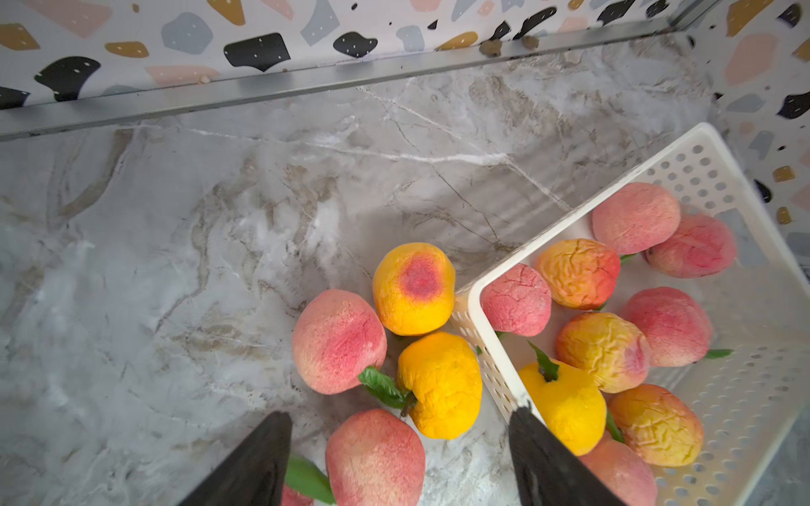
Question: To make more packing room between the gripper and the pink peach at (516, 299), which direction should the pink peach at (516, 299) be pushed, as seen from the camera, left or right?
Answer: right

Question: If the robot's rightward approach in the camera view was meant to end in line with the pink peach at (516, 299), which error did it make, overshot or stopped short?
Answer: stopped short

